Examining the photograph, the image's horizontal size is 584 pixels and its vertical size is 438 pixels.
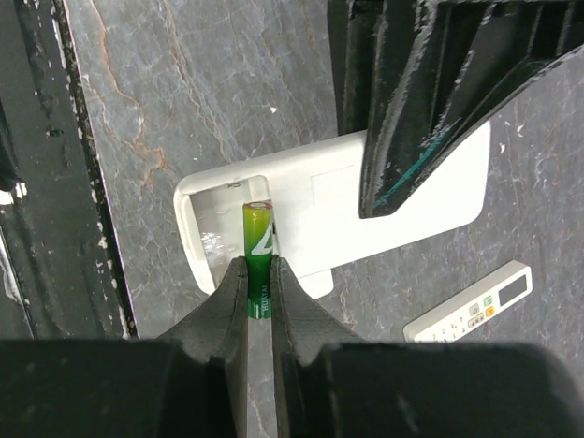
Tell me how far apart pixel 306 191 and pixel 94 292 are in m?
0.202

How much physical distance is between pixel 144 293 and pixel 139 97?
0.459 ft

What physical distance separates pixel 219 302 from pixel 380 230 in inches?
3.74

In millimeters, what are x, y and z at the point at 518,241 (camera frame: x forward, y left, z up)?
(441, -237, -24)

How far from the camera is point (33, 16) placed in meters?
0.219

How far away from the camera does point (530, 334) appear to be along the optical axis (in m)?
0.500

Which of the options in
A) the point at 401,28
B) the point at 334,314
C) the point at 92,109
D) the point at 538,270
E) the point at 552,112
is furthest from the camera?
the point at 538,270

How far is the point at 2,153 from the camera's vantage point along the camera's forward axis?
0.755 feet

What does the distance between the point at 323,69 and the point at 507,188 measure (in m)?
0.234

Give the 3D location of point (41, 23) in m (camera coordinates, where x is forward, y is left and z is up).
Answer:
(0.221, 0.144, 0.113)

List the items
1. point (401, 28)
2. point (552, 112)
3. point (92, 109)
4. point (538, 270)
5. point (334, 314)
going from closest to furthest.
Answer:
point (401, 28) → point (92, 109) → point (334, 314) → point (552, 112) → point (538, 270)

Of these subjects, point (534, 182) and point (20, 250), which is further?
point (534, 182)

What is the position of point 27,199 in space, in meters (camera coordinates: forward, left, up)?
(0.244, 0.167, 0.012)

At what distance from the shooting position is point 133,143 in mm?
261

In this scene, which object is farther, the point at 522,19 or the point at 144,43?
the point at 144,43

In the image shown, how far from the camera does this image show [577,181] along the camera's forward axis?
450 mm

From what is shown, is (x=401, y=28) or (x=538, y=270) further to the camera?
(x=538, y=270)

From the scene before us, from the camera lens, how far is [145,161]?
26.7 centimetres

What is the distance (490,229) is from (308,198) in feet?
1.077

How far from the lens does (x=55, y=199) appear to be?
251mm

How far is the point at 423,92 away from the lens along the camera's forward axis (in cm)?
14.1

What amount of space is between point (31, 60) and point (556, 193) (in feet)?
1.596

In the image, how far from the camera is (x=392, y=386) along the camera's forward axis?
0.032 meters
